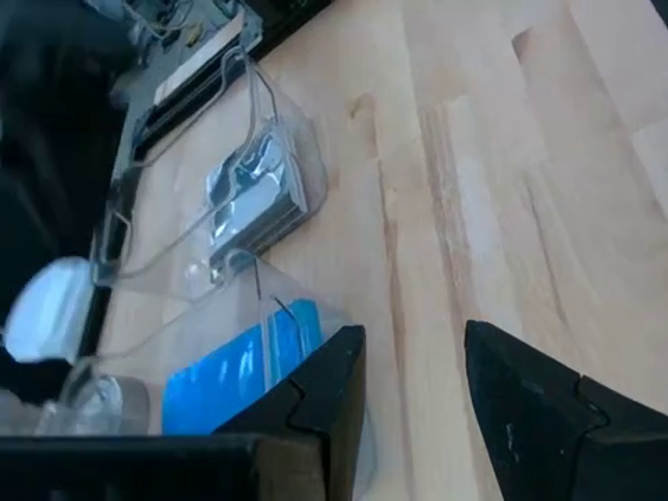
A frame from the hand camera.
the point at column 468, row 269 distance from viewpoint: 0.31 meters
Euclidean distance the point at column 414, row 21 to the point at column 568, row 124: 0.23 meters
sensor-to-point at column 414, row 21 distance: 0.46 meters
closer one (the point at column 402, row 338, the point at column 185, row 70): the point at column 402, row 338
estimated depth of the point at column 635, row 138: 0.26 meters
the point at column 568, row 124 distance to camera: 0.30 meters
